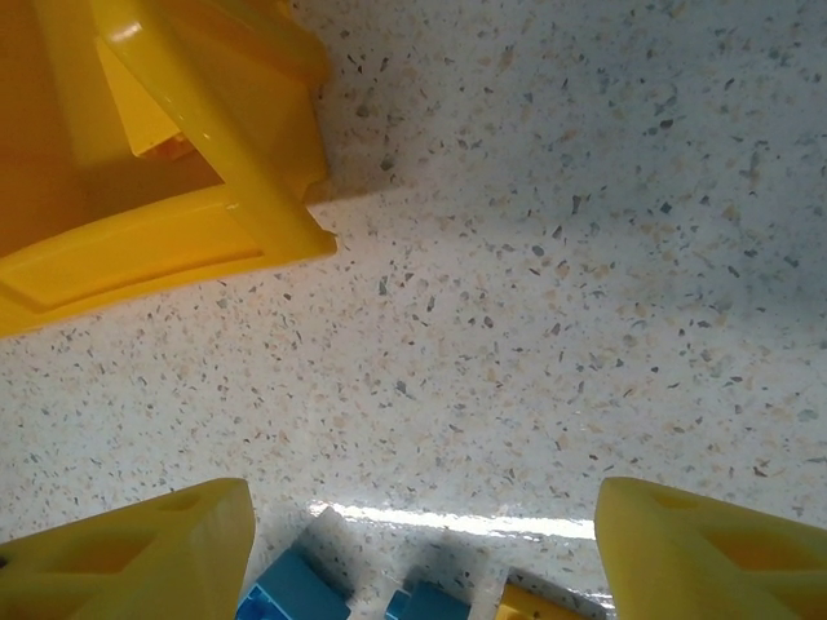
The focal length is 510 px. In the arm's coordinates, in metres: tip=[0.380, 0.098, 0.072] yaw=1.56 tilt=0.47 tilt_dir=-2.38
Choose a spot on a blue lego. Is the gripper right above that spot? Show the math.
Blue lego: pixel (288, 593)
Spot straight below the gripper: (490, 405)
Error right in the image ≈ -0.063 m
Error up in the image ≈ -0.067 m
Image right, in the arm's axes = (cos(yaw), sin(yaw)) = (cos(1.56), sin(1.56)) = (0.011, 1.000)
Image up, in the arm's axes = (-sin(yaw), cos(yaw)) = (-1.000, 0.011)
Move = error right · image right + error up · image up = -0.063 · (0.011, 1.000) + (-0.067) · (-1.000, 0.011) = (0.066, -0.064) m
Target = tip + move = (0.380, 0.098) + (0.066, -0.064) = (0.446, 0.034) m
Distance to move = √(0.066² + (-0.064)²) = 0.092 m
Lined up (within 0.02 m)? 0.092 ≥ 0.02, so no
